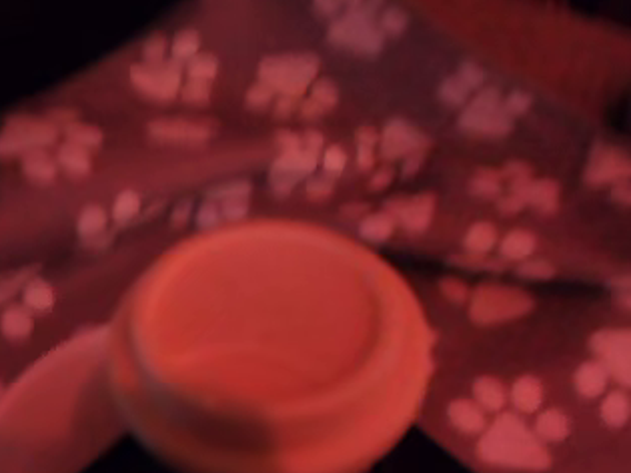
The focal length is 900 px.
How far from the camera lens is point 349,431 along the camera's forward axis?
0.313 ft

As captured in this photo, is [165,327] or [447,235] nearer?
[165,327]

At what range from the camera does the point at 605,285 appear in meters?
0.293

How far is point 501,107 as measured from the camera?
332mm

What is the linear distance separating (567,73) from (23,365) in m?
0.260

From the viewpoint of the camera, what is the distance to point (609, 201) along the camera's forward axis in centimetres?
31.1

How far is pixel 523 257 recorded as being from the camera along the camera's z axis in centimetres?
29.2

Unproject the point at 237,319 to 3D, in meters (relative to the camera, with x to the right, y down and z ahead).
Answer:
(-0.009, 0.009, 0.101)

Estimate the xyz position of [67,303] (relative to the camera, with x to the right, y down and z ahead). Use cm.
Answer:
(-7.9, 2.1, 28.1)

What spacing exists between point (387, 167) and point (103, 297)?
0.367 ft

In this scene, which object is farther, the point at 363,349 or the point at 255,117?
the point at 255,117

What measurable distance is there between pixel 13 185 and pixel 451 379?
0.474 ft

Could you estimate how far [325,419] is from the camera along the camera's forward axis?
0.094m

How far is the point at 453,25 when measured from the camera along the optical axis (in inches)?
16.45

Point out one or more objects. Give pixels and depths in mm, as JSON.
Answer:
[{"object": "coffee capsule", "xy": [271, 353], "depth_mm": 99}]

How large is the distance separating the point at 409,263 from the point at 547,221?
46 mm

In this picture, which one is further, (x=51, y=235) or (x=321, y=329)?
(x=51, y=235)

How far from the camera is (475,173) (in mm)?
323
